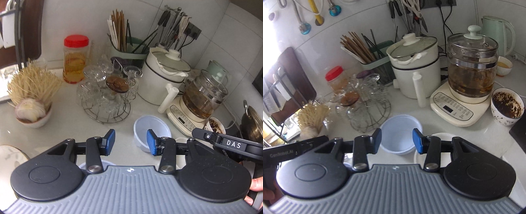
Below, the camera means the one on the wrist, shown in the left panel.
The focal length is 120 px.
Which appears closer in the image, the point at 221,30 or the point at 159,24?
the point at 159,24

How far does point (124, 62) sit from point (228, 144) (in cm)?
36.5

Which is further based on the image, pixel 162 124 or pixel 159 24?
pixel 159 24

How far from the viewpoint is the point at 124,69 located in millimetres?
361

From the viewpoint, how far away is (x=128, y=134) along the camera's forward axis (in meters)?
0.364

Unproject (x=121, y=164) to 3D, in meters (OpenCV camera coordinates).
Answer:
(-0.026, 0.157, 0.290)

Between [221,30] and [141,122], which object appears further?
[221,30]

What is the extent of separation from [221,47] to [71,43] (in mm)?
1017

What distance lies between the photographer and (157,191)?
0.043 metres

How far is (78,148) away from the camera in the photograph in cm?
9.3

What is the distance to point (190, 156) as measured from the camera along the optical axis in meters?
0.072

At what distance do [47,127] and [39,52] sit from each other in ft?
0.831

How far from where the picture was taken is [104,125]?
357 millimetres

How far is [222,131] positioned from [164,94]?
34.5 cm

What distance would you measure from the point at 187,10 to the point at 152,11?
0.245 meters

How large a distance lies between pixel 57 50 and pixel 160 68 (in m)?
0.398

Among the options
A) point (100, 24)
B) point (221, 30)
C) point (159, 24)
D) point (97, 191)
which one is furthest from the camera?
point (221, 30)

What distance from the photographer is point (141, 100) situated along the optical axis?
0.491 meters

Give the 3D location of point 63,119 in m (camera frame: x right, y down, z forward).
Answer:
(-0.200, 0.048, 0.318)

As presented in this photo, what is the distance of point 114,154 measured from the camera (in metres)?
0.303

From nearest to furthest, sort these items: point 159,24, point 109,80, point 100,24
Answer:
point 109,80 → point 100,24 → point 159,24

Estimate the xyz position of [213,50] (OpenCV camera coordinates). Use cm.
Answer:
(67.4, -43.2, 78.0)

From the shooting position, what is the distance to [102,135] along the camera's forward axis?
332mm
